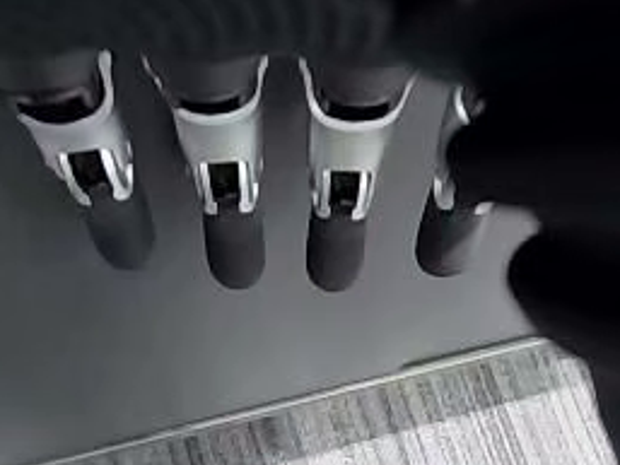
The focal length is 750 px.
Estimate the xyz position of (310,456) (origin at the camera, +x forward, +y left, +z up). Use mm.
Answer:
(635, 1, -194)

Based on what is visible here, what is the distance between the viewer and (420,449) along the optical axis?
0.66m

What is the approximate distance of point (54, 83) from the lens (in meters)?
0.11

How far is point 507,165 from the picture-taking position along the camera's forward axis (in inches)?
2.81

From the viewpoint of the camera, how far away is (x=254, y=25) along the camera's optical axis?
0.260ft

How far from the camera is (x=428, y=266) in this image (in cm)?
19.5

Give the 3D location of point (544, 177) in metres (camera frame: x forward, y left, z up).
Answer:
(0.068, -0.020, 0.004)

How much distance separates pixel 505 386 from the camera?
27.81 inches

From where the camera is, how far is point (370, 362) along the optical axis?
391 millimetres

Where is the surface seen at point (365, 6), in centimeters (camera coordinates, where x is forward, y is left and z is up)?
(7.1, -0.5, 1.9)

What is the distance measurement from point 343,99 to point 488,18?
7.6 centimetres

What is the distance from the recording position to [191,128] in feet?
0.49

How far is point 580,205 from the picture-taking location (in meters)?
0.07
